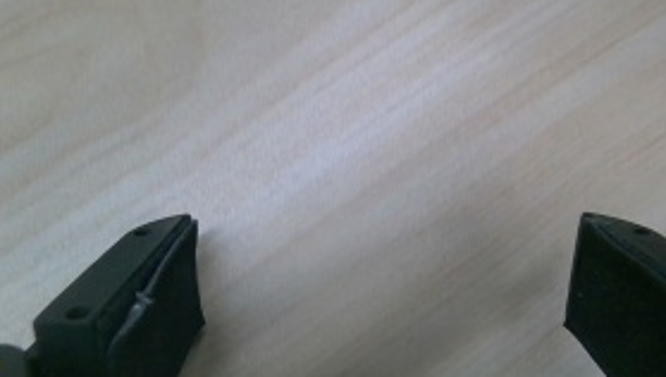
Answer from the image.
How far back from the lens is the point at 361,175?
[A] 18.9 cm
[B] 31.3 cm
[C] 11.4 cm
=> [C]
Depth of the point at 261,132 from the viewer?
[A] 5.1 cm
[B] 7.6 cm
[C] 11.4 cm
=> [C]
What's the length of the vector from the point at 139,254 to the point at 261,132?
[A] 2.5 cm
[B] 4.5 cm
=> [B]
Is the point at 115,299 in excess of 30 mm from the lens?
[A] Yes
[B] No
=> [A]
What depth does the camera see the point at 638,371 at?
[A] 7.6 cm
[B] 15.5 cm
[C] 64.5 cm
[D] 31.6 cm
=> [A]
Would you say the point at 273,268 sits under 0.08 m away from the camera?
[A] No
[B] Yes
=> [A]
